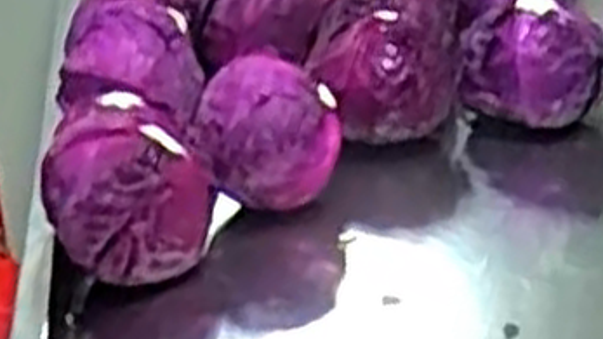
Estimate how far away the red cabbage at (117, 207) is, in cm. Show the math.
Endpoints: (128, 108), (127, 286)
True size ≈ 11.9 cm
Size in pixels = sqrt((128 - 127)^2 + (286 - 108)^2) = 178 px
Focal length ≈ 1340 px
Depth = focal length * true size / size in pixels = 1340 * 11.9 / 178 = 89.6 cm
